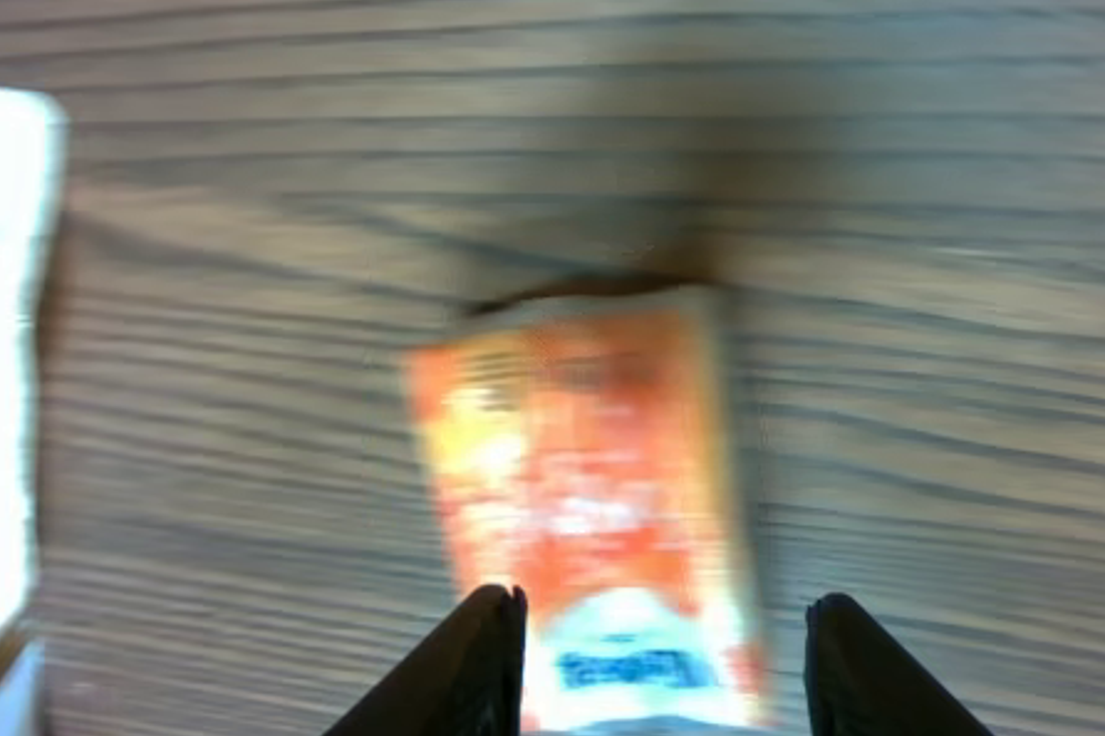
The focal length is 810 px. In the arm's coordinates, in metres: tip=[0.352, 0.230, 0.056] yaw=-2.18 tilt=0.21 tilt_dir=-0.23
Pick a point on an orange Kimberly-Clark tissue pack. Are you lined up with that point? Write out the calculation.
Orange Kimberly-Clark tissue pack: at (566, 397)
Where the gripper would land: (688, 507)
Gap right in the picture: about -0.019 m
Gap up in the picture: about 0.017 m
Picture right, in the arm's axes = (cos(yaw), sin(yaw)) = (cos(-2.18), sin(-2.18)) = (-0.572, -0.820)
Picture up, in the arm's axes = (-sin(yaw), cos(yaw)) = (0.820, -0.572)
Move = gap right * picture right + gap up * picture up = -0.019 * (-0.572, -0.820) + 0.017 * (0.820, -0.572) = (0.025, 0.006) m
New position = tip + move = (0.352, 0.230) + (0.025, 0.006) = (0.377, 0.236) m
Length of the move = sqrt(0.025^2 + 0.006^2) = 0.026 m
Lined up (within 0.02 m)? 0.026 >= 0.02, so no
